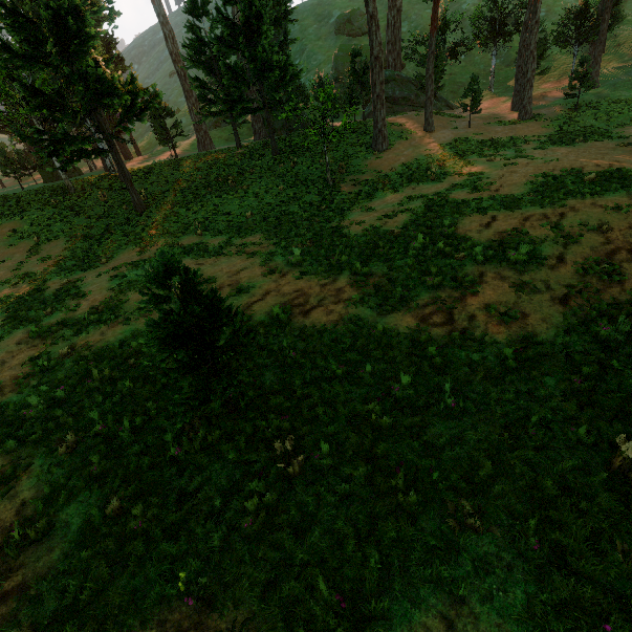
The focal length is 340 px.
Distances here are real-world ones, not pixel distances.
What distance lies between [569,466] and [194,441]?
619cm

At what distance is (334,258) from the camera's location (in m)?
12.2

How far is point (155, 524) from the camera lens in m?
5.30

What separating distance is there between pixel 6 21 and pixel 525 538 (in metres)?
26.3

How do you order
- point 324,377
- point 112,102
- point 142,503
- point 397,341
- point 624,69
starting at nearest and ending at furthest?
point 142,503 < point 324,377 < point 397,341 < point 112,102 < point 624,69

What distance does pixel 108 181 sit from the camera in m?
25.8

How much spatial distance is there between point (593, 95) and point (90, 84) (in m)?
37.0

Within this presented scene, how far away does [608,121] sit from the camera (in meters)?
24.6

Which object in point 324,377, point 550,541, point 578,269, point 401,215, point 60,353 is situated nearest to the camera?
point 550,541

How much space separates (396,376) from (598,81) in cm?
3860

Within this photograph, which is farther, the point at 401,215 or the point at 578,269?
the point at 401,215

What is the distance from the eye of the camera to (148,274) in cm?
511

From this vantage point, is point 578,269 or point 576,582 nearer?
point 576,582

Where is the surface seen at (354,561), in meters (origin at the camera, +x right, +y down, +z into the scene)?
(0.50, 3.16, 4.41)

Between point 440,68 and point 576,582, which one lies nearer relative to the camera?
point 576,582

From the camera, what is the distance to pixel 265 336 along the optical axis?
9.33 metres

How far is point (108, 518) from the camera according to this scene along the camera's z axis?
556 cm

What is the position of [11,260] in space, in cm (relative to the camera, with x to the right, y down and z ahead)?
(-1796, -330, 1968)

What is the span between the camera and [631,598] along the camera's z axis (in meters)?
3.61

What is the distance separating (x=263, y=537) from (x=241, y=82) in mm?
27155

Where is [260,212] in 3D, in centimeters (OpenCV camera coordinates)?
(-329, -621, 1985)

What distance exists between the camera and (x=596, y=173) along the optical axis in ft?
45.6

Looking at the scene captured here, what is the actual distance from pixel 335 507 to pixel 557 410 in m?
4.20
